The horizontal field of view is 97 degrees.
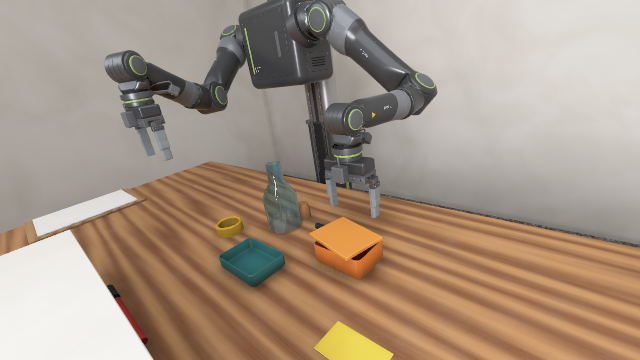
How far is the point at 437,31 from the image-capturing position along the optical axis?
1818 mm

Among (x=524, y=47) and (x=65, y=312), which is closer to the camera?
(x=65, y=312)

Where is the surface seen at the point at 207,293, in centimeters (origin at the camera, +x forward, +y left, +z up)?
(57.3, 22.6, -22.8)

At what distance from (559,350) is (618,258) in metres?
0.265

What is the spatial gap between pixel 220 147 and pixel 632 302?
9.415ft

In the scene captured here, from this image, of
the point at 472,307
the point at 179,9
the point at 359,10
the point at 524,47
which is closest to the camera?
the point at 472,307

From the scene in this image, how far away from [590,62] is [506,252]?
149.2 centimetres

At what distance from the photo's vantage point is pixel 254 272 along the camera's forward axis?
60.9 centimetres

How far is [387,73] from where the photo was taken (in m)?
0.770

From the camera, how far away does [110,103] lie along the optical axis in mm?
2141

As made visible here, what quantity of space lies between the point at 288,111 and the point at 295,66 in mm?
2132

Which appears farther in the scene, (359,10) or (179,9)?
(179,9)

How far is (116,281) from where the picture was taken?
0.655 m

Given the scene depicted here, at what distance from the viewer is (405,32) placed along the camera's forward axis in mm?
1949

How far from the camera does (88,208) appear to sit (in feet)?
3.610

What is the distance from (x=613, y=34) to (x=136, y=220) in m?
2.186

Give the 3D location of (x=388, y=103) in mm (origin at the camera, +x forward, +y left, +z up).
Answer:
(646, -155, 173)

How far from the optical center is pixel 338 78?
244.6 cm

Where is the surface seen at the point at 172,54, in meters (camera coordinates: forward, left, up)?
(2.405, 1.241, 1.056)

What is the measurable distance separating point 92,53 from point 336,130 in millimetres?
2320

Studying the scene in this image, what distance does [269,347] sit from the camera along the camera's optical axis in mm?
439

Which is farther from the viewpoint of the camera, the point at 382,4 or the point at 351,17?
the point at 382,4

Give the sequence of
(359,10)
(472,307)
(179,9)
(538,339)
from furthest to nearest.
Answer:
1. (179,9)
2. (359,10)
3. (472,307)
4. (538,339)
